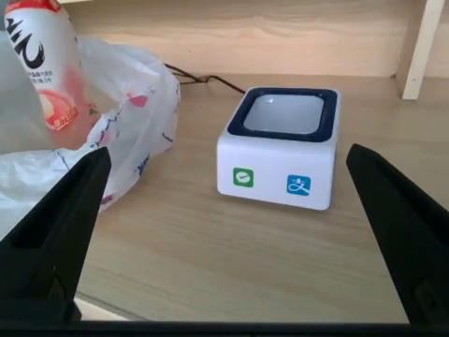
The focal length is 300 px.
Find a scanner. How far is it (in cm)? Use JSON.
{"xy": [282, 160], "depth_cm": 24.5}
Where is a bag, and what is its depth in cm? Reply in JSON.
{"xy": [4, 196], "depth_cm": 23.9}
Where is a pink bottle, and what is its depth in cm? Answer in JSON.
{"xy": [41, 65], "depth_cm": 32.2}
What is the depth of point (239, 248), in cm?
23.1
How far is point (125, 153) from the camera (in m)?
0.272
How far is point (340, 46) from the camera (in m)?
0.499
